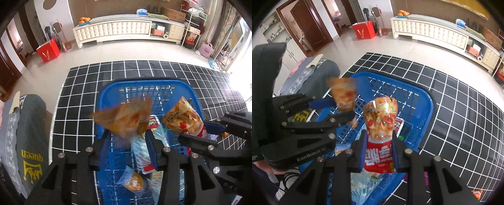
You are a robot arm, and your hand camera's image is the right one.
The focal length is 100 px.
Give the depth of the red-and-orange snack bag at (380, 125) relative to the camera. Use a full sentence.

From the viewpoint of this photo, the red-and-orange snack bag at (380, 125) is 10.4cm away.

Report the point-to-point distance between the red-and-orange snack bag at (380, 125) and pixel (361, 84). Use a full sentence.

Measured in 3D, the distance from the red-and-orange snack bag at (380, 125) to pixel (361, 84) is 13.5cm.

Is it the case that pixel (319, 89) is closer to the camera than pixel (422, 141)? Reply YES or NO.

NO.

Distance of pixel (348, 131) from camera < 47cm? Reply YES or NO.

YES.

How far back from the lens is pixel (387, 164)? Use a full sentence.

Pixel (387, 164) sits 9.3cm from the camera.

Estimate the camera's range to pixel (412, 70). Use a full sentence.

Looking through the camera, pixel (412, 70) is about 34.2cm away.

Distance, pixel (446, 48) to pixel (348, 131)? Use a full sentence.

The straight-line distance between pixel (446, 48) and pixel (348, 131) is 158.5cm.

